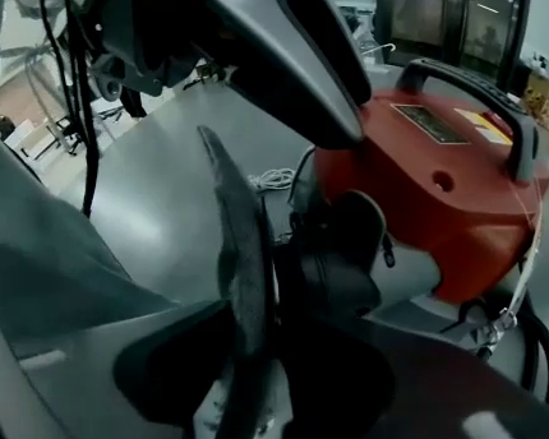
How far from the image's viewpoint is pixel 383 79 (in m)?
1.39

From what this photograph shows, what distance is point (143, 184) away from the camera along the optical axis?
0.99 meters

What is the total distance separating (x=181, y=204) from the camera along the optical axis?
83.6cm

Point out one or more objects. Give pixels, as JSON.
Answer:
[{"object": "black fitting", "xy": [335, 249]}]

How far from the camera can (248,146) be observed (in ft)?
3.34

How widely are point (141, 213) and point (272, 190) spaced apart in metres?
0.68

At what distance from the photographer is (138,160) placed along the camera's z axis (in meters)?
1.19

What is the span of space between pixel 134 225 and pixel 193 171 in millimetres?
412

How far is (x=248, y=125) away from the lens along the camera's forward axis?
45.70 inches

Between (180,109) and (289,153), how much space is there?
4.776 ft

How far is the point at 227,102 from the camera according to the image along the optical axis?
1.48 meters

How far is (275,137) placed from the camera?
1.02 meters

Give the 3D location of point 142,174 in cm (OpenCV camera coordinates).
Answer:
(-84.7, -28.4, 106.1)

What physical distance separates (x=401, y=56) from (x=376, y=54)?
0.53 m

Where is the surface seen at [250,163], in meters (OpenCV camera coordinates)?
(-0.116, -0.276, 0.928)
